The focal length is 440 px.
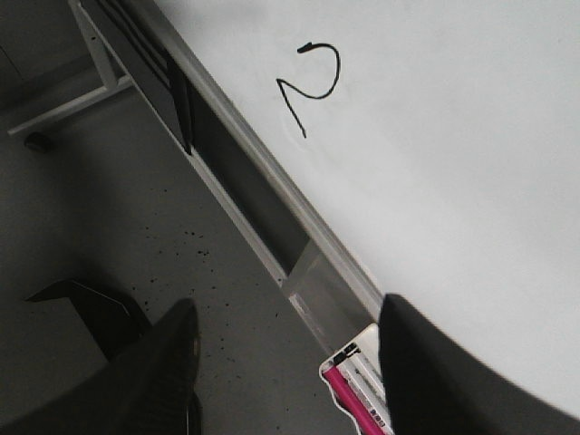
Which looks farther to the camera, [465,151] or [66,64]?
[66,64]

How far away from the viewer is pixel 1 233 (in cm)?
114.2

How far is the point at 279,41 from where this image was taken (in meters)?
0.335

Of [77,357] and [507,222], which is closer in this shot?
[507,222]

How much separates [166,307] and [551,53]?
1.049 m

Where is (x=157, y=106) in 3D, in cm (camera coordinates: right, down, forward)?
(-23.4, -17.4, 76.5)

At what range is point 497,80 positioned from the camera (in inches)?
9.66

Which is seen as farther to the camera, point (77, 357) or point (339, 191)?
point (77, 357)

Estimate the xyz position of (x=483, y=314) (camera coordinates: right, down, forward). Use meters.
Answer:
(0.123, 0.069, 0.290)

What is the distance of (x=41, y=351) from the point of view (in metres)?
0.714

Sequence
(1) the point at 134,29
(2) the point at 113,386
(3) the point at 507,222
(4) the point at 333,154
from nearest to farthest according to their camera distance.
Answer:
(2) the point at 113,386
(3) the point at 507,222
(4) the point at 333,154
(1) the point at 134,29

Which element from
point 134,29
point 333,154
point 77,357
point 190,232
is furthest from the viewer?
point 190,232

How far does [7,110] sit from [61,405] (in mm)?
1427

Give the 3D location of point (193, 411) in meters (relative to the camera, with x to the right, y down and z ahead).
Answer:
(-0.225, 0.458, 1.005)

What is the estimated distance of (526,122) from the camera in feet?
0.794

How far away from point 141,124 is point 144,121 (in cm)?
1.1

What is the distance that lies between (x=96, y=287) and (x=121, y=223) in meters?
0.195

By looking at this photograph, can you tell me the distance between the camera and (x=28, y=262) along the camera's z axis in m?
1.124

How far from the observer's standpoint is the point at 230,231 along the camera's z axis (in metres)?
1.201

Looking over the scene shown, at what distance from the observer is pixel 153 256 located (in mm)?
1154

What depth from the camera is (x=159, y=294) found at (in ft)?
3.688

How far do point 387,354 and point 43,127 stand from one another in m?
1.353

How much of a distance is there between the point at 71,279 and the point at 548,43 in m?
1.075
